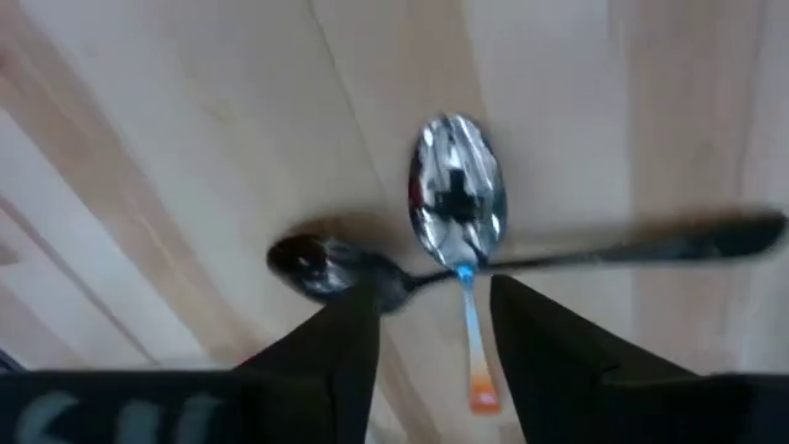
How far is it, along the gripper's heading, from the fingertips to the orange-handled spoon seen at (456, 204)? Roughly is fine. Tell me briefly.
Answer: 4 cm along the approach axis.
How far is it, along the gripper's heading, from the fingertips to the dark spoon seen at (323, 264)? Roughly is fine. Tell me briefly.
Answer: 5 cm along the approach axis.
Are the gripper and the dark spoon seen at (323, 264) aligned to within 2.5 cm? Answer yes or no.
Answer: No
